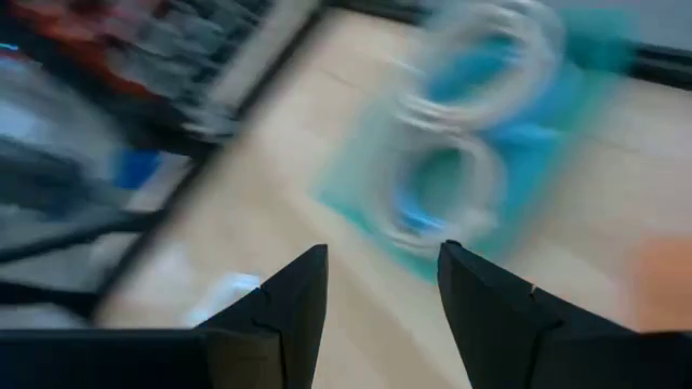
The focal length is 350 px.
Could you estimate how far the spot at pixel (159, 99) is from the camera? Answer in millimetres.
588 mm
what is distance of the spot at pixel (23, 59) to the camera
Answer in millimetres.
461 mm
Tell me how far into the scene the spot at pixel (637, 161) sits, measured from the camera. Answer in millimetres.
270 mm
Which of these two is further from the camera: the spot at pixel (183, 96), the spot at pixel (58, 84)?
the spot at pixel (183, 96)
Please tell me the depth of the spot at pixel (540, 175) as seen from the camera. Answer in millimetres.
305 mm
